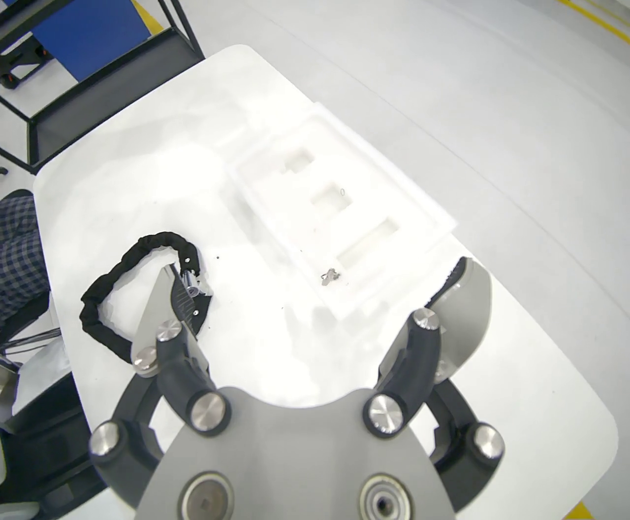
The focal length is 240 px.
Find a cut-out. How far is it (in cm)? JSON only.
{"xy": [353, 255], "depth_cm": 32.2}
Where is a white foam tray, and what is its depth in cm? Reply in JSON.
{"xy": [340, 208], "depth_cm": 34.7}
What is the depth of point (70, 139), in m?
0.816
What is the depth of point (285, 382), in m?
0.307
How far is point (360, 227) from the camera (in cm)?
33.1
